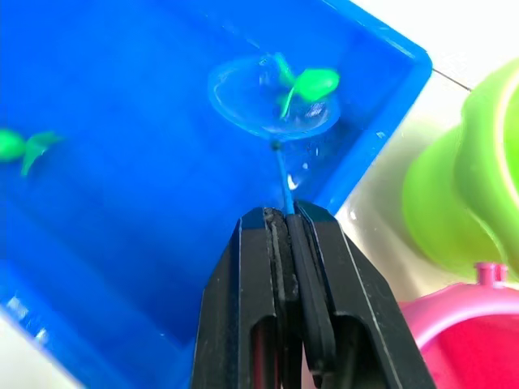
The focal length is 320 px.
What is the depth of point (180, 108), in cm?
20.1
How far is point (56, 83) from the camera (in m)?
0.199
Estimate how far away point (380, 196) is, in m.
0.200
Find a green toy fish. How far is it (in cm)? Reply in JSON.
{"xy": [305, 85], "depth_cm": 17.2}
